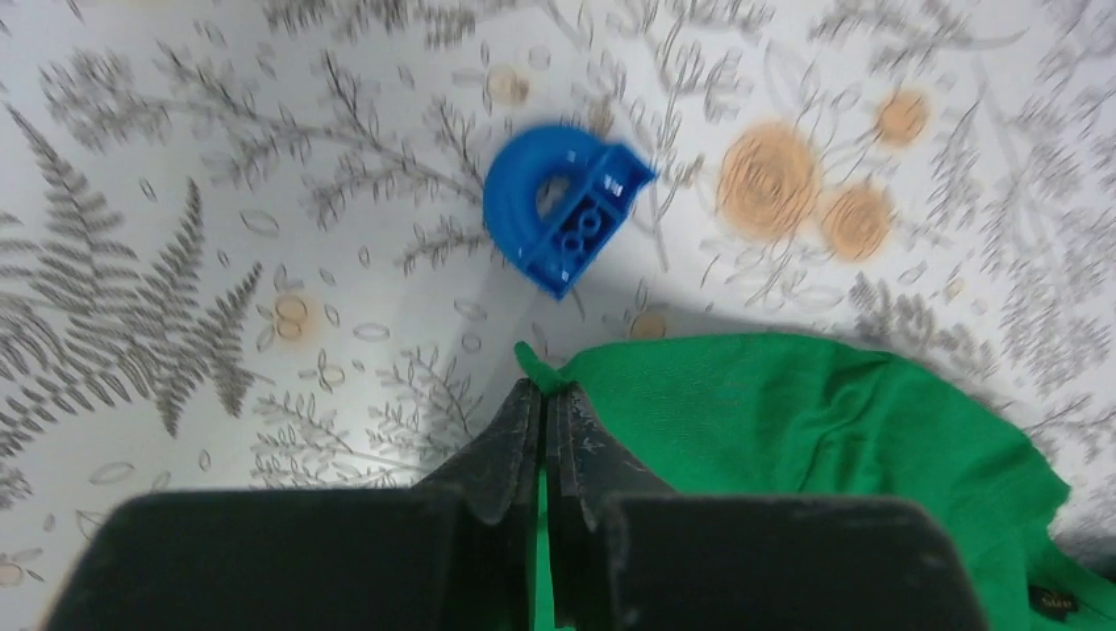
**Question:** How far off is the blue plastic block from whoever took this picture?
**Answer:** Around 16.7 cm.

**Question:** How wide is the blue plastic block from the gripper's point of view?
**Answer:** Around 4.1 cm.

